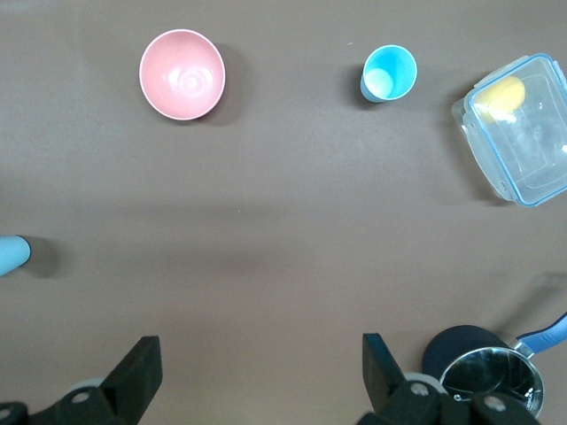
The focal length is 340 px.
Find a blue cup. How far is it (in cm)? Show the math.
Location: (391, 68)
Endpoints: (388, 45), (388, 100)
Apparent size = 100 − 45 = 55 px
True size ≈ 8.7 cm
Distance = focal length × true size / apparent size = 340 × 8.7 / 55 = 53.8 cm
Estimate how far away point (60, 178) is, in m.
0.607
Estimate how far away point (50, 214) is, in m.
0.618
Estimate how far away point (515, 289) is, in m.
0.611
